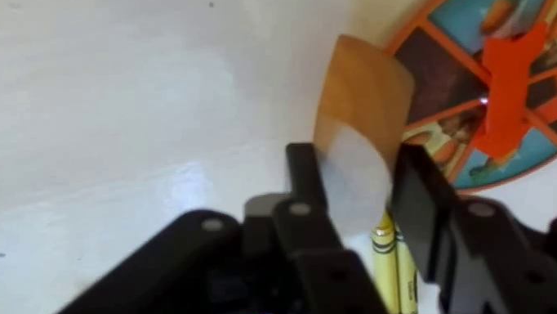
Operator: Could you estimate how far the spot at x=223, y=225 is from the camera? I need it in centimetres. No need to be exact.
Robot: 12 centimeters.
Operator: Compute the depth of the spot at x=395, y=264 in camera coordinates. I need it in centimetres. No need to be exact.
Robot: 24 centimeters.
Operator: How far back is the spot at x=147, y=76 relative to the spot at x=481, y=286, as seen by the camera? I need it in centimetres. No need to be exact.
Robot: 6 centimeters.
